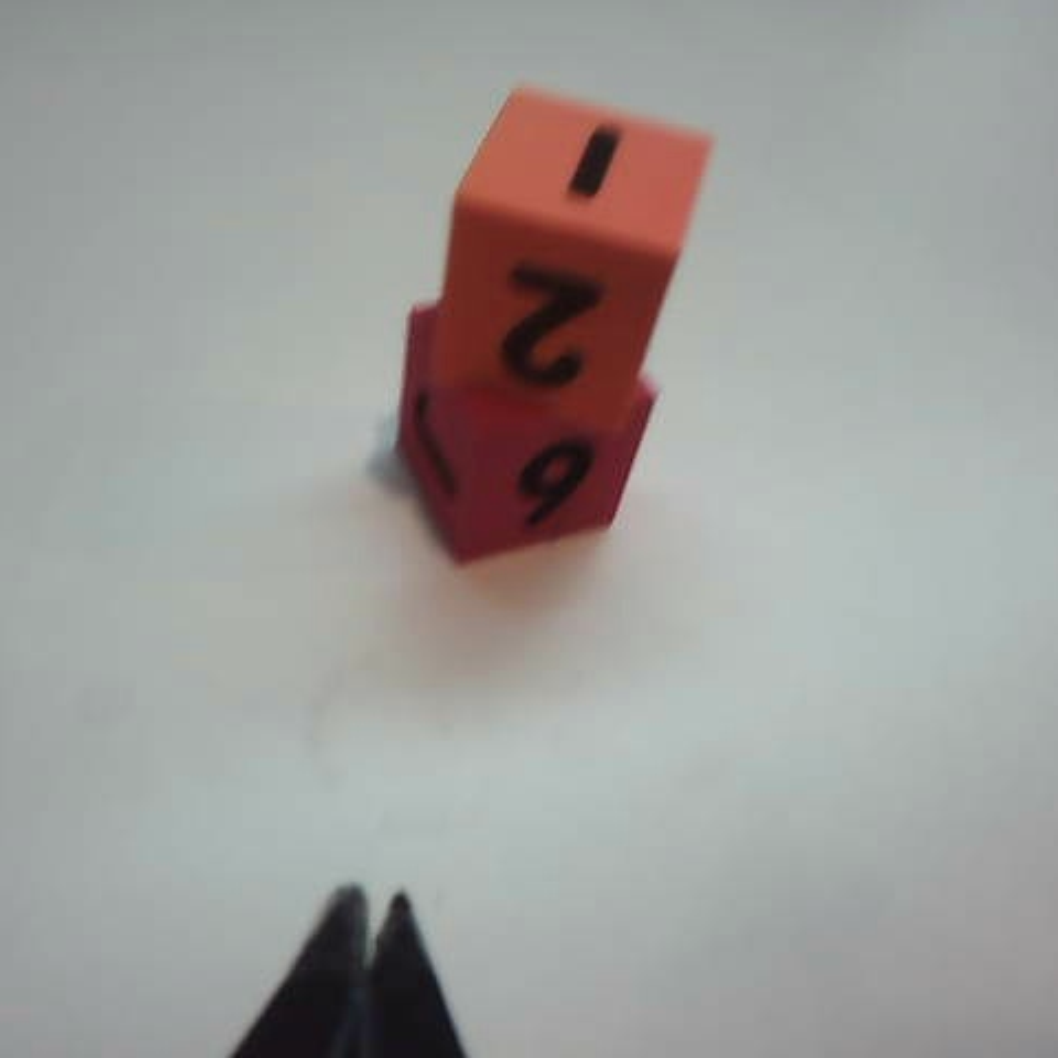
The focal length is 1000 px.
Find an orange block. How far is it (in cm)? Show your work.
Pixel: (574, 203)
Endpoints: (522, 396), (600, 109)
Apparent span = √((600 − 522)² + (396 − 109)²) = 297 px
True span ≈ 7.0 cm
Depth = focal length × true span ÷ apparent span = 1000 × 7.0 ÷ 297 = 23.6 cm
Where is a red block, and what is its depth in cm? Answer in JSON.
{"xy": [510, 474], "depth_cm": 25.9}
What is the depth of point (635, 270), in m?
0.215
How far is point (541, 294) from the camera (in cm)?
22.5
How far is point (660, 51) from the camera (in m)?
0.493
